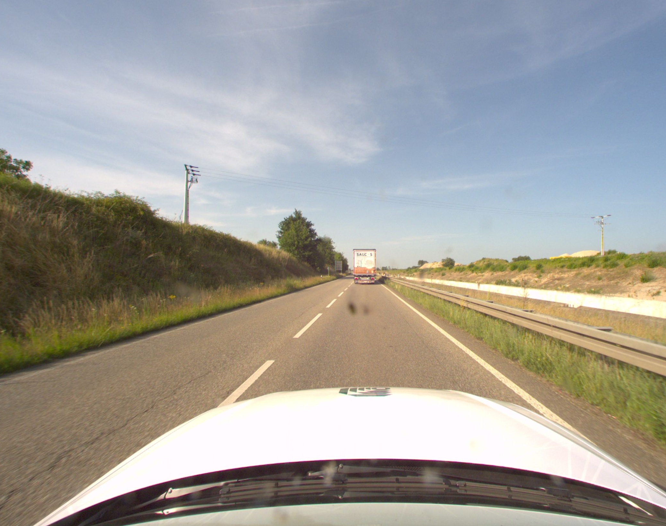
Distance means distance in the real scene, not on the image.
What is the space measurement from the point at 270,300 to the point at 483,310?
1333 centimetres

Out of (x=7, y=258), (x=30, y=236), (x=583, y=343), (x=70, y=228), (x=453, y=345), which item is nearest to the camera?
(x=583, y=343)

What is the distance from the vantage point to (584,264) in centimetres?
6434

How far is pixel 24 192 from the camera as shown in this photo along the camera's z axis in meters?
16.0

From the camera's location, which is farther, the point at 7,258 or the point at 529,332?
the point at 7,258

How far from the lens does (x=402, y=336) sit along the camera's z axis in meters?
7.25

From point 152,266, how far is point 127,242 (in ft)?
5.92

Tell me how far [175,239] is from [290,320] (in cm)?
1633

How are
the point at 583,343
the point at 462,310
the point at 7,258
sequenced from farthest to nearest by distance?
the point at 7,258, the point at 462,310, the point at 583,343

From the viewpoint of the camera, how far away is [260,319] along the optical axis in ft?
35.6

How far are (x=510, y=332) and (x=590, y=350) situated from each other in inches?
94.6

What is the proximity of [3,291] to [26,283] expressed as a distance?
136 centimetres

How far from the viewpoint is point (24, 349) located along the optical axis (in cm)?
608

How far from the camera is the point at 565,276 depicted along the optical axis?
6523cm

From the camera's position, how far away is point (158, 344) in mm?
7356

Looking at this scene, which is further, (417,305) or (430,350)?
(417,305)

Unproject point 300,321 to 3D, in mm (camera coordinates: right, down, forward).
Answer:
(-979, 1821, 9873)

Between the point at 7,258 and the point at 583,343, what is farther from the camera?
the point at 7,258

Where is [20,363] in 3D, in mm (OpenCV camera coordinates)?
(-5140, 1651, 5654)

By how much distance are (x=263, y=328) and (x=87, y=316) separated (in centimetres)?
463

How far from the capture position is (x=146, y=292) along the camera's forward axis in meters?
15.0

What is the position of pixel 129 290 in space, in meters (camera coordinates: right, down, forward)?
(-8.55, 1.17, 14.08)

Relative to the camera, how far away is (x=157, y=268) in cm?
1733
